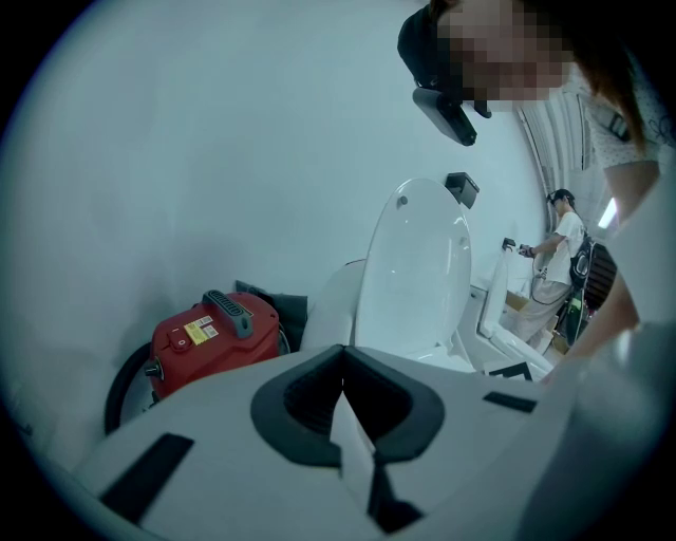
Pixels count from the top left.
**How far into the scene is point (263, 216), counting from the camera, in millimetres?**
480 millimetres.

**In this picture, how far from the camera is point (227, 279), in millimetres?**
498 millimetres.

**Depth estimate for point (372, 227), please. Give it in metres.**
0.614 metres.

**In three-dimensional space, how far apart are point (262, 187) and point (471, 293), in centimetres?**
101.3 centimetres.

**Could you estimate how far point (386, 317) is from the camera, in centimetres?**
27.8 centimetres.

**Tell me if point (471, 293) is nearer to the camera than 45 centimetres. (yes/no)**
No.

